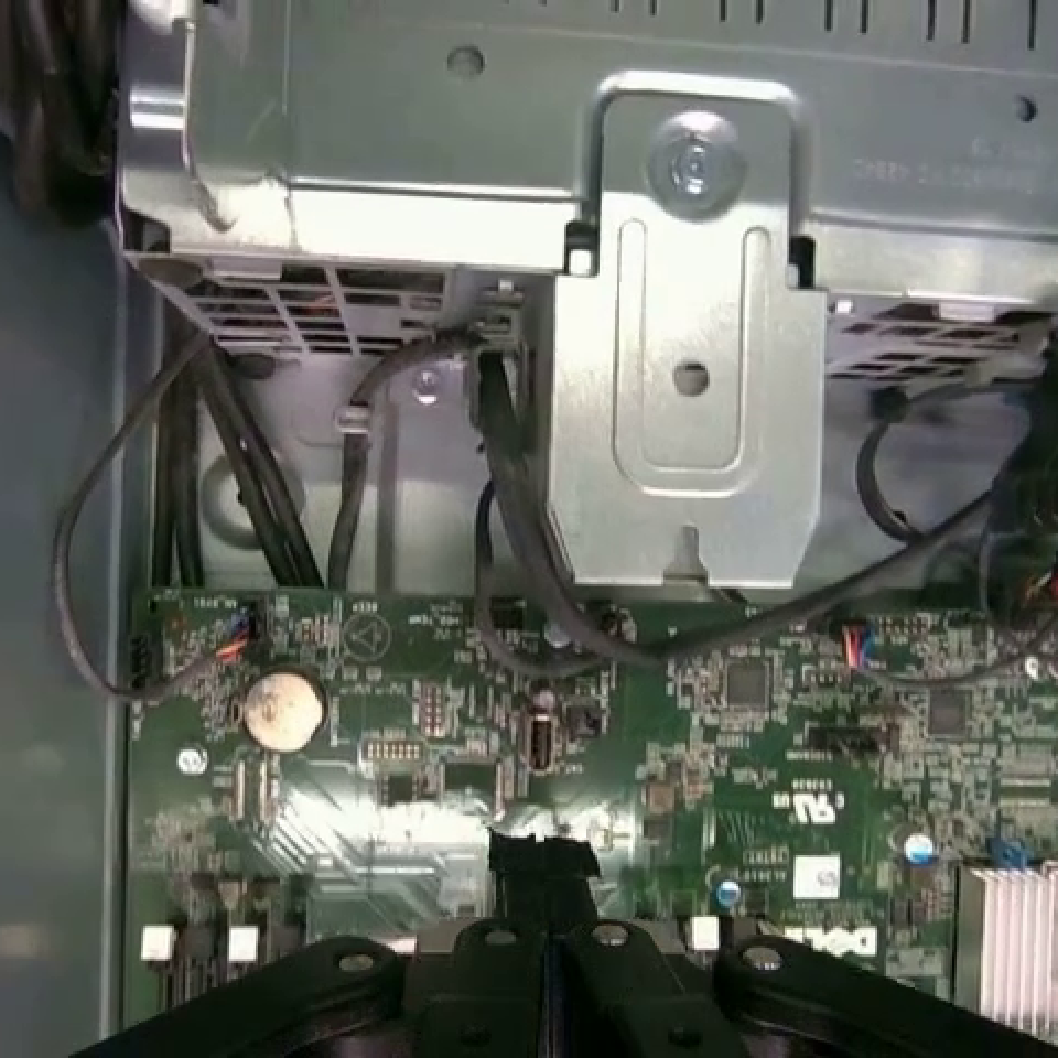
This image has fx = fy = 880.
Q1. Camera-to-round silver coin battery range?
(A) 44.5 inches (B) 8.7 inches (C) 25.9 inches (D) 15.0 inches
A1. B

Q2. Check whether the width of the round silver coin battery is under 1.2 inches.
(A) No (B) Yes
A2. B

